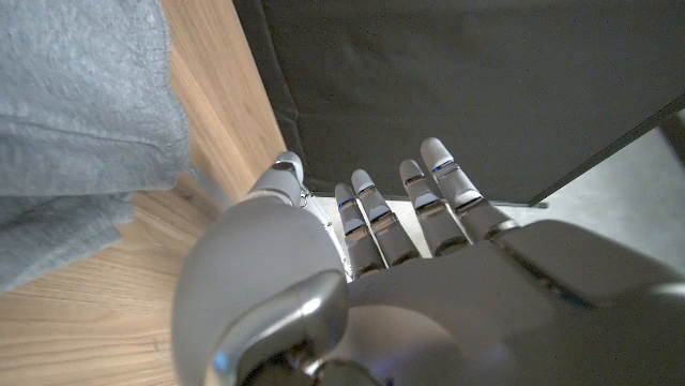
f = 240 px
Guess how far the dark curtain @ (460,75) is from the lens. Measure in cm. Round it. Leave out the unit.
44
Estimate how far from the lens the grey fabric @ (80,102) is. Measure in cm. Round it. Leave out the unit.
18
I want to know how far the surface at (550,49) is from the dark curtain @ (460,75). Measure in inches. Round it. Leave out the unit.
5
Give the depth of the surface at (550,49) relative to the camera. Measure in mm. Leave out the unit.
389
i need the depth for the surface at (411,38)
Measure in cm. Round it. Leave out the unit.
40
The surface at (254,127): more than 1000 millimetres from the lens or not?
Nope
